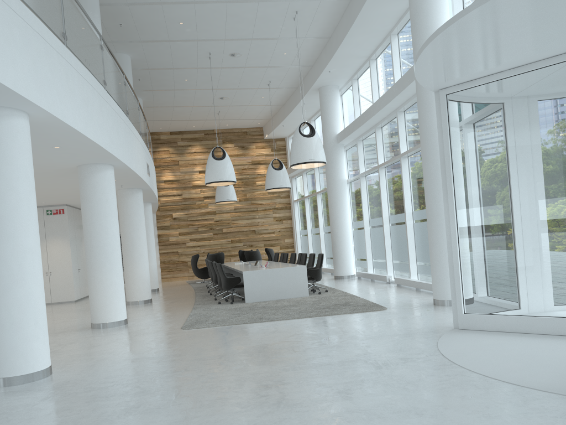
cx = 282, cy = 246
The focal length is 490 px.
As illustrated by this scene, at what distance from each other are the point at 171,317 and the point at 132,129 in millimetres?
4222

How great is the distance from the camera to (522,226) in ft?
19.1

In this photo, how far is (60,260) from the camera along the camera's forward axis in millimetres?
15389

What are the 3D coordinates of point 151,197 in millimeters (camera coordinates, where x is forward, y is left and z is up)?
(15685, 4201, 1555)

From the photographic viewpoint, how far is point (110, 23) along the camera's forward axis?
1133 centimetres

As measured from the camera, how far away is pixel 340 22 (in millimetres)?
12166

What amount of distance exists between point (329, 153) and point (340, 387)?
1202 centimetres

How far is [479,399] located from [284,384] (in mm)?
1706

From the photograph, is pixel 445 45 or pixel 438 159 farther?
pixel 438 159

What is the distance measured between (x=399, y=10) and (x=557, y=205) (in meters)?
7.00

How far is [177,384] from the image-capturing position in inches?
193

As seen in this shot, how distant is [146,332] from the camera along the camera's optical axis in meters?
8.29

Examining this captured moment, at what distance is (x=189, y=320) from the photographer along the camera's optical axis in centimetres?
920

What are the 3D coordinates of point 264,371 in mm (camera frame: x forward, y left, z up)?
(5126, 194, -1307)

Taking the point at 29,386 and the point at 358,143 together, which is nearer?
the point at 29,386

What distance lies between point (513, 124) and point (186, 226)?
17761 mm

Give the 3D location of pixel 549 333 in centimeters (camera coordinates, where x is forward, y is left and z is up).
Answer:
(565, -307, -101)

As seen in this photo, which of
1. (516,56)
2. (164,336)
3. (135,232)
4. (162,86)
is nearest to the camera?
(516,56)

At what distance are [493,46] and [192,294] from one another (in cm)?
1152

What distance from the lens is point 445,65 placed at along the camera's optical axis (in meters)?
5.42

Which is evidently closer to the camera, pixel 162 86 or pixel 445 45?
pixel 445 45

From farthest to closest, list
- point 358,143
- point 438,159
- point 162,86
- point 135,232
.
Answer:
point 162,86 > point 358,143 > point 135,232 > point 438,159

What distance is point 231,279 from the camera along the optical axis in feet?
37.0
